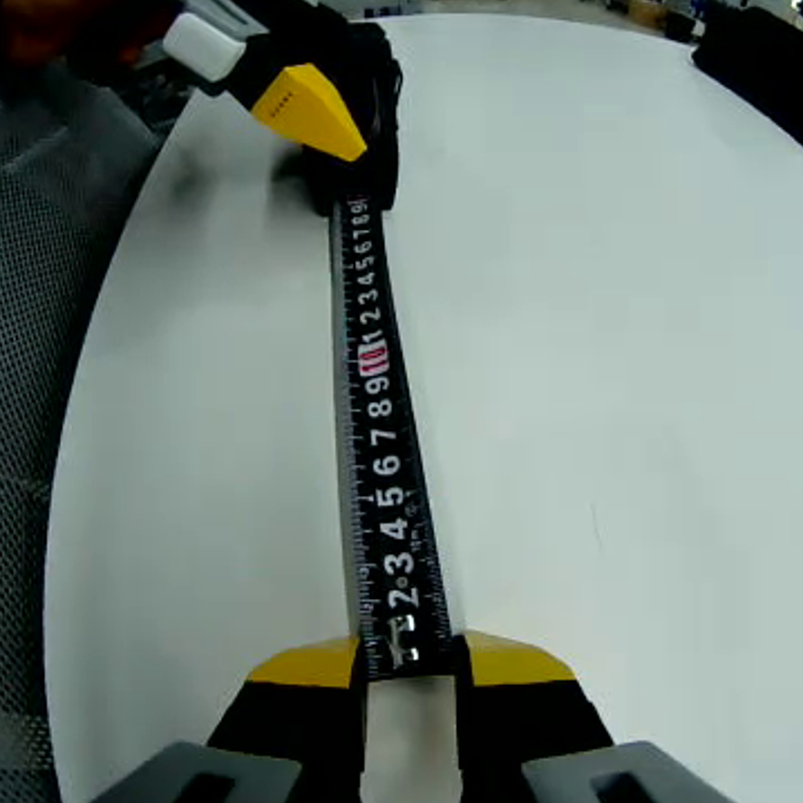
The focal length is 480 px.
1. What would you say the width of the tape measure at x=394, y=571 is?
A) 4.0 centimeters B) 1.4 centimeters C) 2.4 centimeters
C) 2.4 centimeters
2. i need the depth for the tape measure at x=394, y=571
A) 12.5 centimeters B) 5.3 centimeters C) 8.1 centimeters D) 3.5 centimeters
A) 12.5 centimeters
